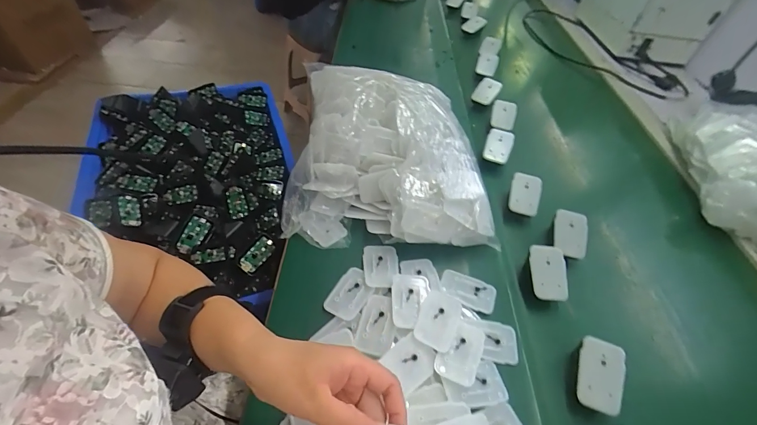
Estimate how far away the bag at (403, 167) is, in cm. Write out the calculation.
Opposite edges: (281, 220), (493, 220)
True span ≈ 32.5 cm
Apparent span = 493 - 281 = 212 px
Focal length ≈ 350 px
Distance = focal length * true span / apparent span = 350 * 32.5 / 212 = 53.7 cm
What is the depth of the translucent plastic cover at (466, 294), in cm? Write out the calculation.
Opposite edges: (440, 281), (495, 302)
True span ≈ 7.6 cm
Apparent span = sqrt((495 - 440)^2 + (302 - 281)^2) = 59 px
Distance = focal length * true span / apparent span = 350 * 7.6 / 59 = 45.1 cm
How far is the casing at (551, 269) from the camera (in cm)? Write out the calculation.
Opposite edges: (545, 245), (550, 301)
True span ≈ 7.3 cm
Apparent span = sqrt((550 - 545)^2 + (301 - 245)^2) = 56 px
Distance = focal length * true span / apparent span = 350 * 7.3 / 56 = 45.6 cm
